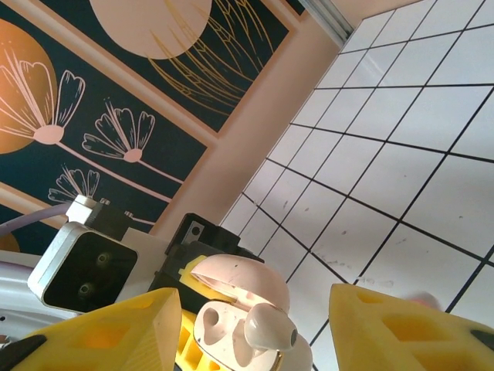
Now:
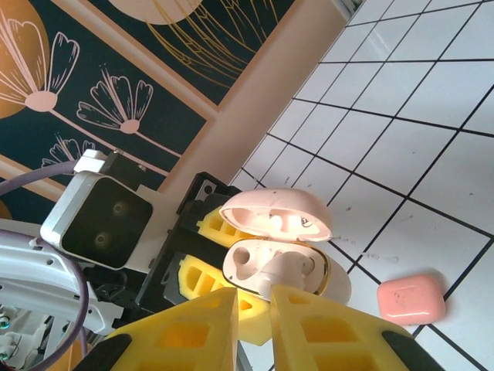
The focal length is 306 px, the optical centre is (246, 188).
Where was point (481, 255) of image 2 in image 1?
[472, 279]
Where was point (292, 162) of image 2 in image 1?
[290, 186]
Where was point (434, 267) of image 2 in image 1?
[428, 292]
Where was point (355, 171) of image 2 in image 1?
[350, 194]
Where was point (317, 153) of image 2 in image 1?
[314, 177]
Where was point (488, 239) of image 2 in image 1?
[478, 262]
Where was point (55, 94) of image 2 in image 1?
[62, 127]
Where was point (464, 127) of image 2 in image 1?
[452, 151]
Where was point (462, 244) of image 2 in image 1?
[453, 268]
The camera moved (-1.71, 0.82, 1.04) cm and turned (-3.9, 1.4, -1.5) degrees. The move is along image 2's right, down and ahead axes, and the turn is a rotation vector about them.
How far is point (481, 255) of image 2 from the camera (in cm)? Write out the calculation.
Match in image 1: (472, 279)
Lens distortion: small
Corrected for the turn = (472, 279) rotated by (3.9, -1.4, 1.5) degrees = (455, 261)
Parallax in x = 455 − 481 = -26 px
Pixels from centre = 455 − 246 = 209 px
Depth = (focal length × move right − pixels from centre × move ahead) / parallax = (306 × (-1.71) − 209 × 1.04) / (-26) = (-523.26 − 217.36) / (-26) = -740.62 / (-26) = 28.5 cm
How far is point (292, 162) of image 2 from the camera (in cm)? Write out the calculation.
Match in image 1: (290, 186)
Lens distortion: small
Corrected for the turn = (290, 186) rotated by (3.9, -1.4, 1.5) degrees = (283, 166)
Parallax in x = 283 − 292 = -9 px, too small to triangulate
Depth ≈ 58.0 cm
